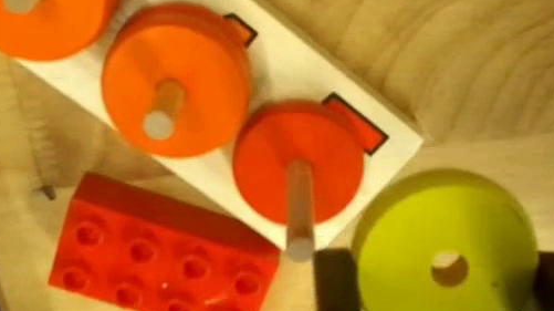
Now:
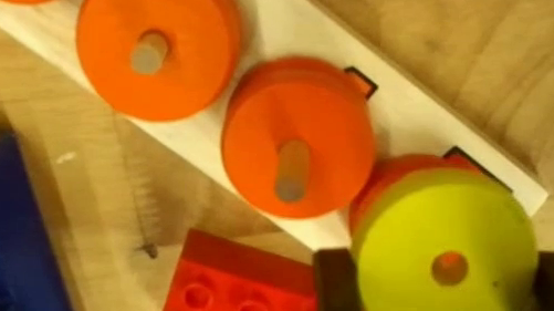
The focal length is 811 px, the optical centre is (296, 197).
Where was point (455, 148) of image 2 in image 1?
[333, 95]
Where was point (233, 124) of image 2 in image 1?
[112, 66]
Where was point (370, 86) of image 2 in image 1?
[250, 33]
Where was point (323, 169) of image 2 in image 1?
[199, 110]
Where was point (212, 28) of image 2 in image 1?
out of view
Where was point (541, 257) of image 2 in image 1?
on the gripper
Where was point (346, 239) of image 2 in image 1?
[233, 182]
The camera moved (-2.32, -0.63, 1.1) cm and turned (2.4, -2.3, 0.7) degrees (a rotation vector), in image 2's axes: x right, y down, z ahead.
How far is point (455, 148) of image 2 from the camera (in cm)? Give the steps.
In image 1: (333, 95)
Lens distortion: small
Without the rotation = (333, 95) rotated by (-2.4, 2.3, -0.7) degrees = (364, 128)
Shift in x = 364 - 455 = -91 px
Pixels from centre = 364 - 296 = 68 px
Depth = (focal length × move right - pixels from centre × move ahead) / shift = (811 × (-2.32) - 68 × 1.1) / (-91) = (-1881.52 - 74.8) / (-91) = -1956.32 / (-91) = 21.5 cm
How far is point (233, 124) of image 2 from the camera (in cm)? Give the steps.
In image 1: (112, 66)
Lens distortion: small
Without the rotation = (112, 66) rotated by (-2.4, 2.3, -0.7) degrees = (146, 104)
Shift in x = 146 - 233 = -87 px
Pixels from centre = 146 - 296 = -150 px
Depth = (focal length × move right - pixels from centre × move ahead) / shift = (811 × (-2.32) - (-150) × 1.1) / (-87) = (-1881.52 - (-165)) / (-87) = -1716.52 / (-87) = 19.7 cm
